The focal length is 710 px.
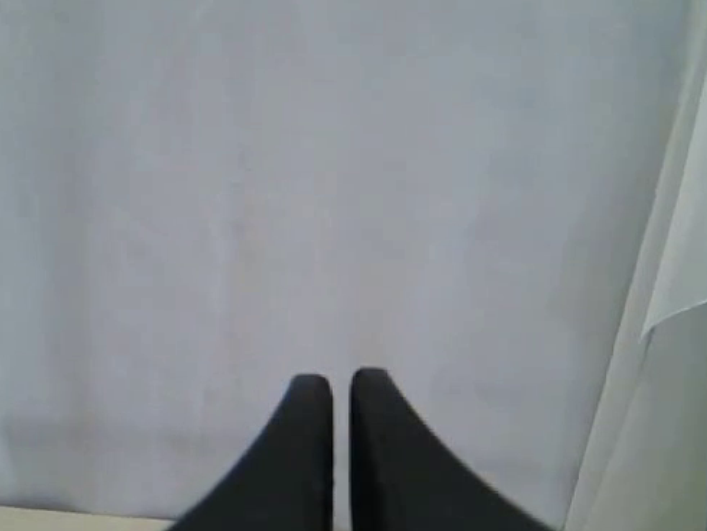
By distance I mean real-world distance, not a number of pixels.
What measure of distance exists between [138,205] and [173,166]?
0.205 ft

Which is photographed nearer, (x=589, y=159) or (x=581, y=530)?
(x=589, y=159)

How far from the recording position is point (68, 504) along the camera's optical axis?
89.8 cm

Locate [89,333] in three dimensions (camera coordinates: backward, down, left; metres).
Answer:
(-0.853, 0.083, 0.322)

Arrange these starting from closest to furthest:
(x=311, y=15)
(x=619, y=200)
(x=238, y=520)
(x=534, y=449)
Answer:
1. (x=238, y=520)
2. (x=311, y=15)
3. (x=619, y=200)
4. (x=534, y=449)

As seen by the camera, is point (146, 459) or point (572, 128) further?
point (146, 459)

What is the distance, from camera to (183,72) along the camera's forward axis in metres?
0.793

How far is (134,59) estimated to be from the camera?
78.9 cm

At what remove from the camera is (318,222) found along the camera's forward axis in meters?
0.835

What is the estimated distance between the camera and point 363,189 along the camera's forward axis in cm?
82.8

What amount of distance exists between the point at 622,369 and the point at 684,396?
0.272 feet

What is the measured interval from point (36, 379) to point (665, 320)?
73.7cm

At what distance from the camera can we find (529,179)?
32.80 inches

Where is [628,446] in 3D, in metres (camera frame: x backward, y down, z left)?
(-0.902, 0.223, -0.336)

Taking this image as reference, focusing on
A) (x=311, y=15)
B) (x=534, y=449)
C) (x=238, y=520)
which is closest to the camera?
(x=238, y=520)

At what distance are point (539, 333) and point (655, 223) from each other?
0.593 ft

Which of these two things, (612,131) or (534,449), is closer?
(612,131)

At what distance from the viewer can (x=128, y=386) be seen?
0.868 m

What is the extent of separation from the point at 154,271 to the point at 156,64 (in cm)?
24.0

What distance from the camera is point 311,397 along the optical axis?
105mm

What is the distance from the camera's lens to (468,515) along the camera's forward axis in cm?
7.2

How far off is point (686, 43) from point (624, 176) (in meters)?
0.155

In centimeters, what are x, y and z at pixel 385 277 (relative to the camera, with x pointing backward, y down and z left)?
(-85.1, 1.4, -3.8)
